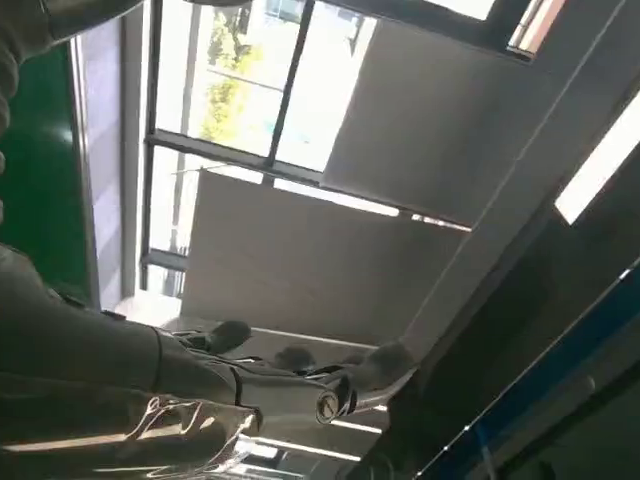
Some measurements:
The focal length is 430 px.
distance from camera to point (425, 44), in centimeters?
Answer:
193.9 cm
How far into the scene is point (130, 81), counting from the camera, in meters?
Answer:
2.081 m
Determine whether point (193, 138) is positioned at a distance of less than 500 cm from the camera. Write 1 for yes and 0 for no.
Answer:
1
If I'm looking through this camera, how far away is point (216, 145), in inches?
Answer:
93.7 in
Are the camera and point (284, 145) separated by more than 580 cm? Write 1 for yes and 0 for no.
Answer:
0
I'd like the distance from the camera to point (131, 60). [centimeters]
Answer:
204.3 cm
